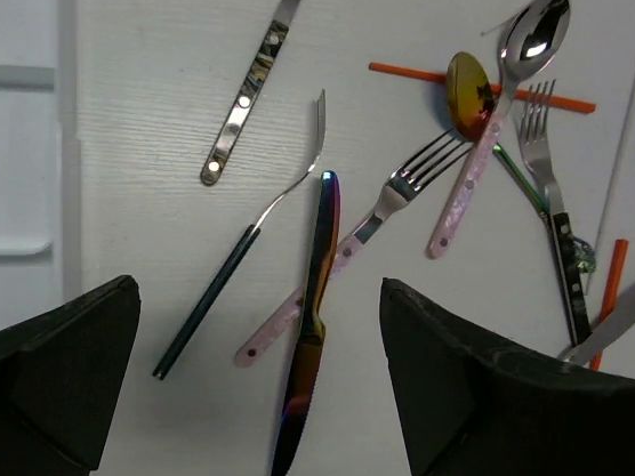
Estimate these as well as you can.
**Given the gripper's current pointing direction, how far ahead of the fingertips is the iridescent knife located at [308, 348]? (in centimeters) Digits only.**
4.8

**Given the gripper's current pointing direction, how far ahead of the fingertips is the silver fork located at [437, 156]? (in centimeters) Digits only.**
17.1

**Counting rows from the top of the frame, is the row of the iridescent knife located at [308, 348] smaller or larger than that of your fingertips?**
larger

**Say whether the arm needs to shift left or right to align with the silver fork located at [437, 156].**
right

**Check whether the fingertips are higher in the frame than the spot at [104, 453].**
yes

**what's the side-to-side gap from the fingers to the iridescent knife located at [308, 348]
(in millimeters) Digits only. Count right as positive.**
28

